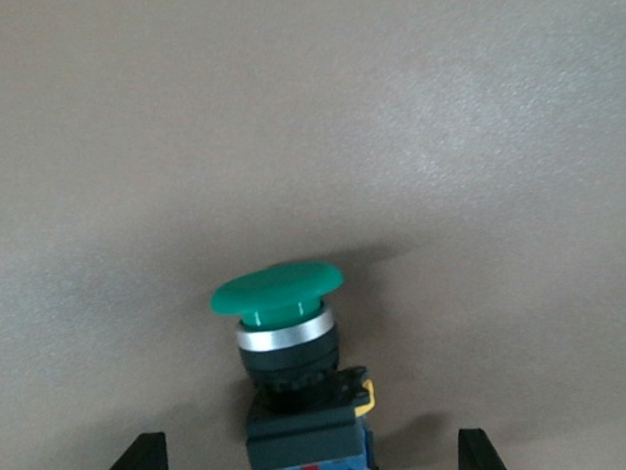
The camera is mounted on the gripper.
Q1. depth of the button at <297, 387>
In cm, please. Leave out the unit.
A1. 14.5

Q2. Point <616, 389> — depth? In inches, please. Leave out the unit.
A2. 6.1

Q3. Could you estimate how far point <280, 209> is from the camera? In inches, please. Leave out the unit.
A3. 6.5

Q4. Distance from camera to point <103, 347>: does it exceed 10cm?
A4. yes

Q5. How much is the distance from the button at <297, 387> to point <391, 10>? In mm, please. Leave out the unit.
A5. 119

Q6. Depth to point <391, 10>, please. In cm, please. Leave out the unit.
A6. 15.6

